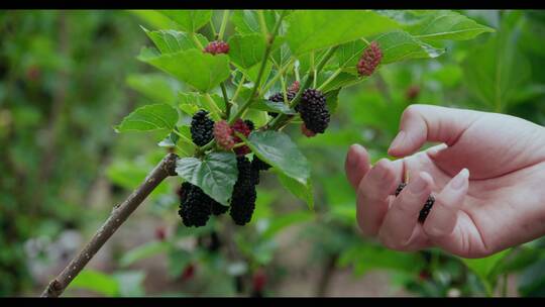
How far away does the red unripe mulberry located at <369, 60> sit from the point where this was shot? That's 19 in.
What's the z-distance of the black mulberry located at <243, 193> from the camera? About 19 in from the camera.
What's the camera's distance to the green leaf located at <332, 27>? The depth is 17 in.
